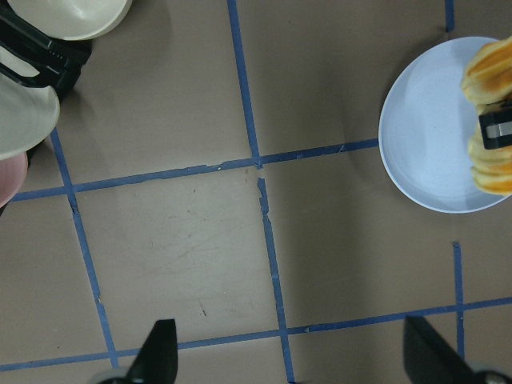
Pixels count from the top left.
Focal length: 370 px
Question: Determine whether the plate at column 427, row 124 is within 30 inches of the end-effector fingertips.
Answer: yes

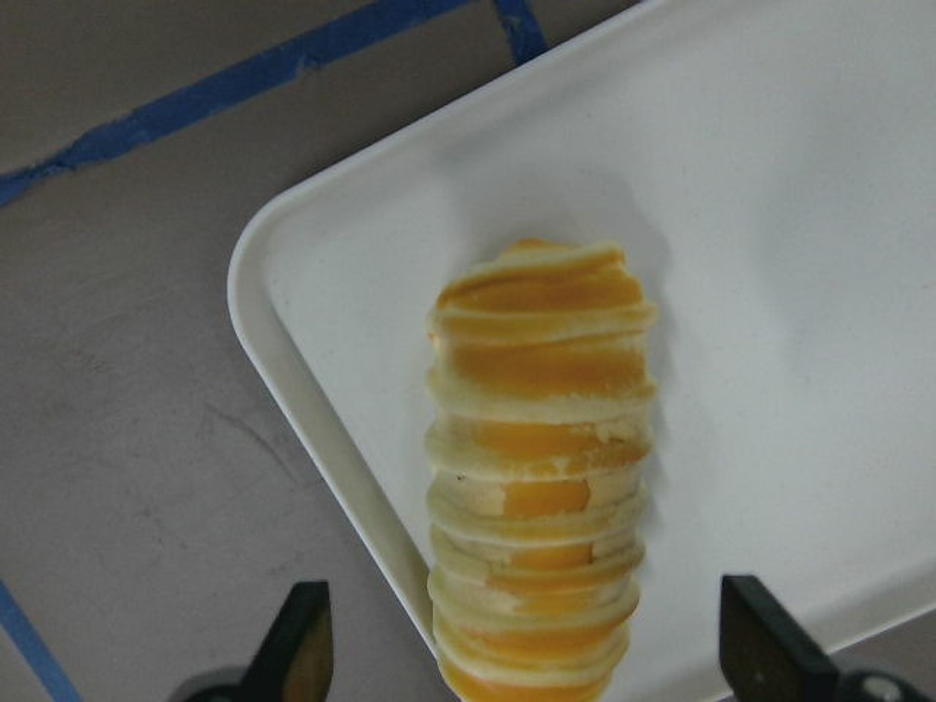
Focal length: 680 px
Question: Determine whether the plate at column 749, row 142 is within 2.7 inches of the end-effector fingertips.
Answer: no

